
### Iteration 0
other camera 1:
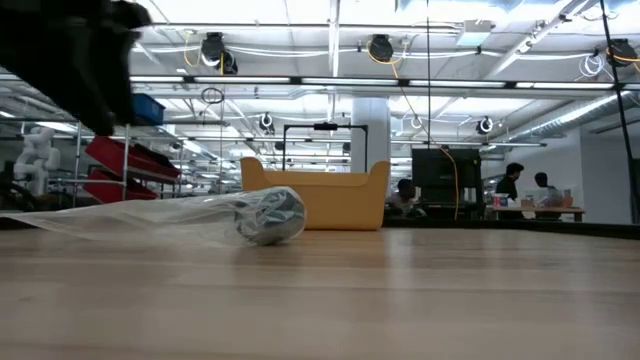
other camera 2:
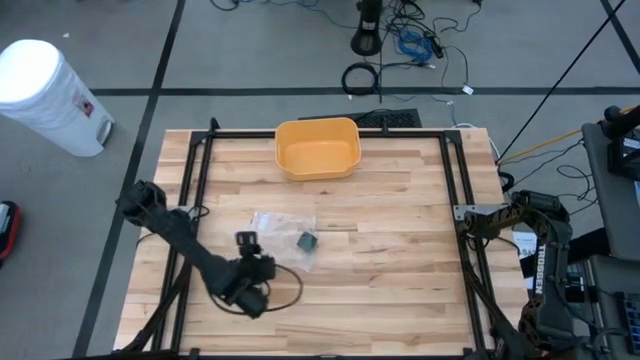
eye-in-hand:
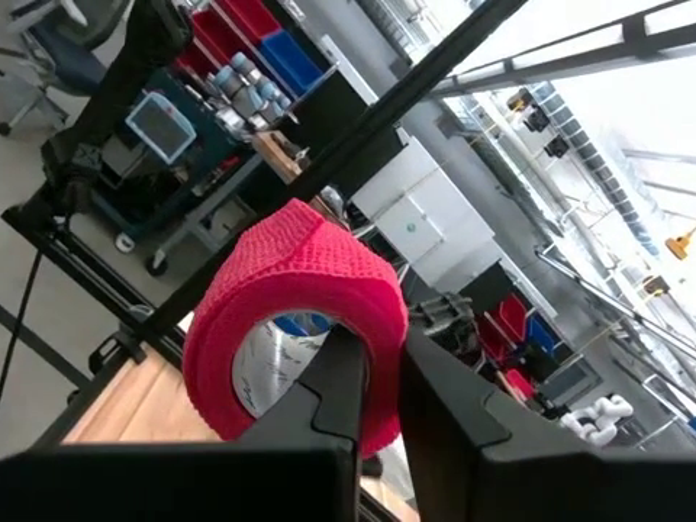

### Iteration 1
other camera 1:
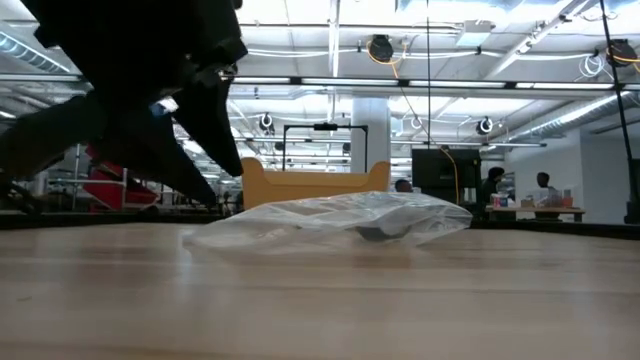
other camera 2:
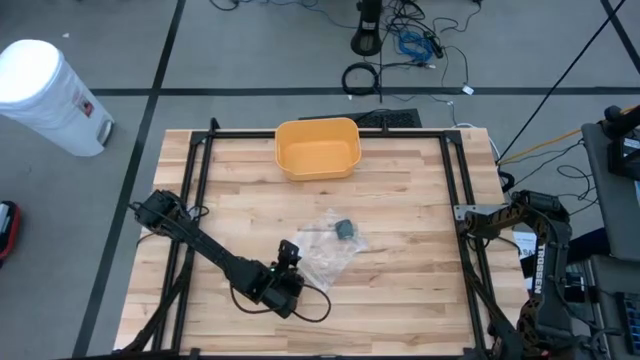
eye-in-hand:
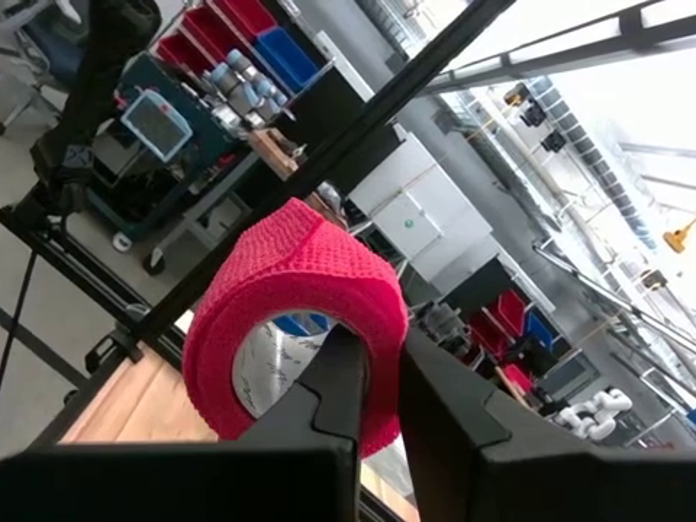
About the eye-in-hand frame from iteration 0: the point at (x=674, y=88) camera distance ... 302 cm
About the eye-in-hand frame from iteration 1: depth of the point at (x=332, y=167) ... 69 cm
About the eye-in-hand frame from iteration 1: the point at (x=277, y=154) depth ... 249 cm
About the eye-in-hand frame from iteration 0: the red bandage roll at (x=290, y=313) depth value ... 10 cm
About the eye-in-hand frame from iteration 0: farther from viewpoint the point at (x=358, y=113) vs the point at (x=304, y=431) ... The point at (x=358, y=113)
